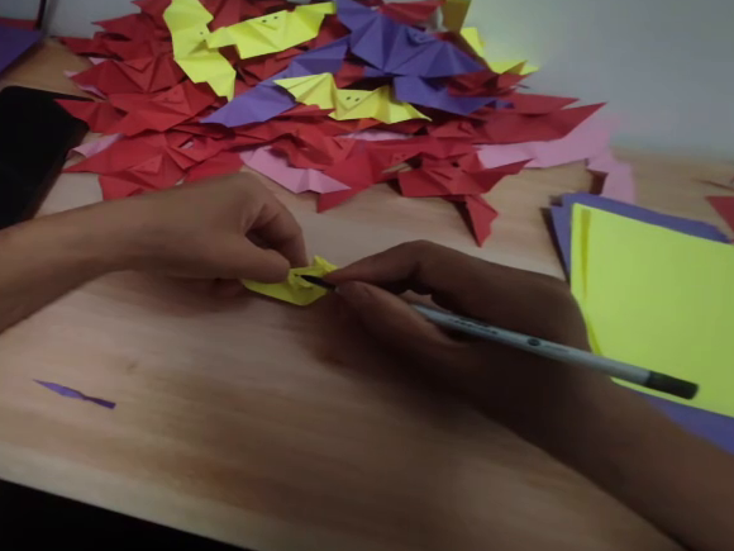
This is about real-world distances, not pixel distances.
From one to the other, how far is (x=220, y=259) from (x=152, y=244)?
0.03 m

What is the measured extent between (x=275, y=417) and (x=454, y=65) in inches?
11.68

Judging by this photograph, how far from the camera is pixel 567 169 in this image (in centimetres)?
39.9

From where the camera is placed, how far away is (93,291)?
18.8 centimetres

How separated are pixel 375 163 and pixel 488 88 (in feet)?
0.35

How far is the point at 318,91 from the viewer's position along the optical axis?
270mm

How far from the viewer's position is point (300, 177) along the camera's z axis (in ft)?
0.92

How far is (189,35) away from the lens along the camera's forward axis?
226 millimetres

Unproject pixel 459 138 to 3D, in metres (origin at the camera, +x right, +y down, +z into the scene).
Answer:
(0.062, -0.131, 0.339)

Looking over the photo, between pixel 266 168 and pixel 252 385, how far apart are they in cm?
18.4

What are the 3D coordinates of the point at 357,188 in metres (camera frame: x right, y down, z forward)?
(-0.004, -0.077, 0.295)

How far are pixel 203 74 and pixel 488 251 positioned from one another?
0.24m

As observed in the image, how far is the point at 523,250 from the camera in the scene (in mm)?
337

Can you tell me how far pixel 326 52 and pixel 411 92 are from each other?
66 millimetres

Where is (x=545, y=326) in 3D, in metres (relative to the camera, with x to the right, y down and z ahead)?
(0.060, 0.024, 0.207)

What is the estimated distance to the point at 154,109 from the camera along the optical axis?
229mm

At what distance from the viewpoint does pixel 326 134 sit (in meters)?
0.29

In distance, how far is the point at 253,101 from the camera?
0.809ft
